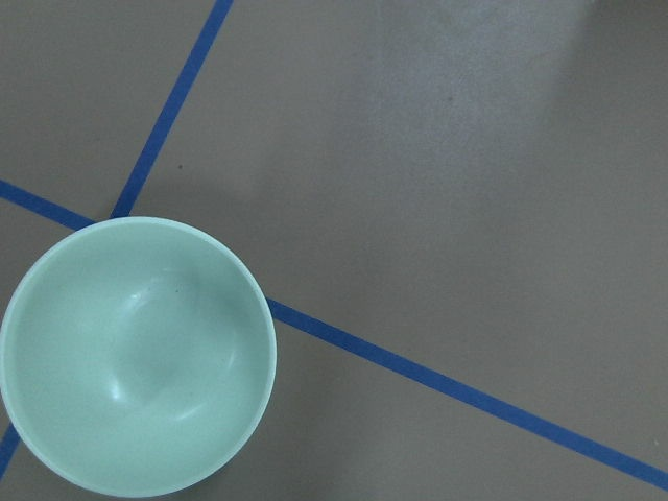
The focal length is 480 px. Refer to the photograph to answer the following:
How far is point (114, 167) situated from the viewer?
296 mm

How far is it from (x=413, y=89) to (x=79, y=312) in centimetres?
23.6

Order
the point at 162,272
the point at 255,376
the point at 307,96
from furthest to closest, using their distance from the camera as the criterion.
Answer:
the point at 307,96 > the point at 162,272 > the point at 255,376

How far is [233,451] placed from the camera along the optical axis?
0.757 ft

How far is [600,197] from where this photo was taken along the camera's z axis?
29.9 centimetres

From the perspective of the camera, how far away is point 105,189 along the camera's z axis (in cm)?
29.5

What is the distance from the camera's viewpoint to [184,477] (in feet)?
0.762

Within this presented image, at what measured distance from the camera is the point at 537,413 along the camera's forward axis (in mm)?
289

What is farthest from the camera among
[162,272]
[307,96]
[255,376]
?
[307,96]

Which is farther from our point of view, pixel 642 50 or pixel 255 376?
pixel 642 50

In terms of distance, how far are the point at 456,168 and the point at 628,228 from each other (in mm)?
113

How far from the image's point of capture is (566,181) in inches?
11.78

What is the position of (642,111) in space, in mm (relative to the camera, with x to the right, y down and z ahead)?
(195, -87, 303)

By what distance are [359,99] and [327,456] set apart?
0.717ft

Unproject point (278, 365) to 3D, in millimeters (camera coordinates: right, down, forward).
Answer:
(-34, 70, 289)

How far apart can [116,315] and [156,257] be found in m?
0.045

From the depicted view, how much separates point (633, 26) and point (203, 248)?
0.301 meters

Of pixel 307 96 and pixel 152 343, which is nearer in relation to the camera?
pixel 152 343

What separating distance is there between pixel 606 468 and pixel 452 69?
0.261 m

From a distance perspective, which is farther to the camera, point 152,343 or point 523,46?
point 523,46

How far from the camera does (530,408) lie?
0.950 ft

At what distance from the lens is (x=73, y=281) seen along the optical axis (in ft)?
0.828

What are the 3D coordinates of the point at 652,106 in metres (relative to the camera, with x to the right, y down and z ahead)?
(0.201, -0.090, 0.303)
